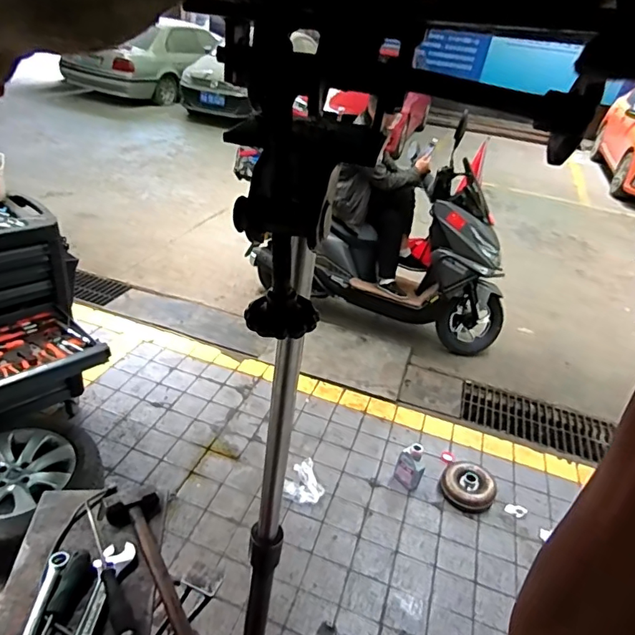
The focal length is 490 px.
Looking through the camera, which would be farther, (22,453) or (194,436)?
(194,436)

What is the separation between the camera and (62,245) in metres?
1.85

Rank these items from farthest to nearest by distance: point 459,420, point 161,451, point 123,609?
point 459,420, point 161,451, point 123,609

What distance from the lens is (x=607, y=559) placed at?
8.92 inches

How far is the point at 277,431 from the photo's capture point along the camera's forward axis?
0.58 m

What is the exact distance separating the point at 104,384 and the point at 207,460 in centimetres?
77.3

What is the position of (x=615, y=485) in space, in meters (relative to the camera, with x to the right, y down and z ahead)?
(0.133, 0.077, 0.223)

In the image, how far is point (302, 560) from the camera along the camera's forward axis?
1765 mm

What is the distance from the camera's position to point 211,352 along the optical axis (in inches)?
110.96

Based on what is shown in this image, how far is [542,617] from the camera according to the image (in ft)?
0.84

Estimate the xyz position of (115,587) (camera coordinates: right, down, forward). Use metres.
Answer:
(-0.330, 0.441, 0.734)

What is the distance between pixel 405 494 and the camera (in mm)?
2129

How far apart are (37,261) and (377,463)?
167.7 centimetres

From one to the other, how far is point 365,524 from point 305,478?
0.32 meters

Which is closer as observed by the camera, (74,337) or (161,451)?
(74,337)

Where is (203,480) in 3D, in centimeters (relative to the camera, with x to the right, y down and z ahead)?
(-49.4, 71.0, 201.7)

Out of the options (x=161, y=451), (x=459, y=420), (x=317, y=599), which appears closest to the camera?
(x=317, y=599)

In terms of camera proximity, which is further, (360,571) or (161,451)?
(161,451)

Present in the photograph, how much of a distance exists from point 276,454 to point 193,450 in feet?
5.57

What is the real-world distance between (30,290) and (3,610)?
1368mm

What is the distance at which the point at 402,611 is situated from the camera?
162.6cm

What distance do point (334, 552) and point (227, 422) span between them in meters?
0.81

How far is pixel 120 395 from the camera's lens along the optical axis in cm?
238.9
